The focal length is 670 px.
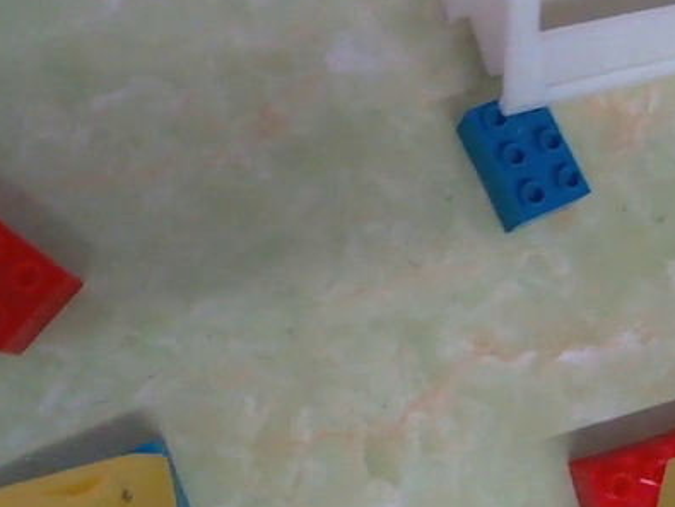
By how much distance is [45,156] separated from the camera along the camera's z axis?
25.4cm

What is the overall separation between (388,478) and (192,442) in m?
0.070

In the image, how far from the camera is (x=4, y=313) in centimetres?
22.0

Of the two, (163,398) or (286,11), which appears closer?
(163,398)

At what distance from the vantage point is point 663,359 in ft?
0.838

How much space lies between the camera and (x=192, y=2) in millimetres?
270

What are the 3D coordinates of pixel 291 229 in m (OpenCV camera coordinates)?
(-0.017, -0.009, 0.255)

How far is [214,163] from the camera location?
0.258m

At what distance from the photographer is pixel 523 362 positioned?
0.251 m

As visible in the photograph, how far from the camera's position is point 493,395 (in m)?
0.248

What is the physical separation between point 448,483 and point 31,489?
0.183 m

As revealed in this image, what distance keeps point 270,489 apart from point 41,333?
0.095 metres

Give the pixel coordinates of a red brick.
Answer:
[651, 482]

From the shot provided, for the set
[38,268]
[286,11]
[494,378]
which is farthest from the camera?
[286,11]

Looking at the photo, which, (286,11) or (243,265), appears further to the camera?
(286,11)

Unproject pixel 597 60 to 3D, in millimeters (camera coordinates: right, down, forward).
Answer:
(96, -71, 237)

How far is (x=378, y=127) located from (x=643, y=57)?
0.105 m

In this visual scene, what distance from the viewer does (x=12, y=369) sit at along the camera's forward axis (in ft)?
0.785
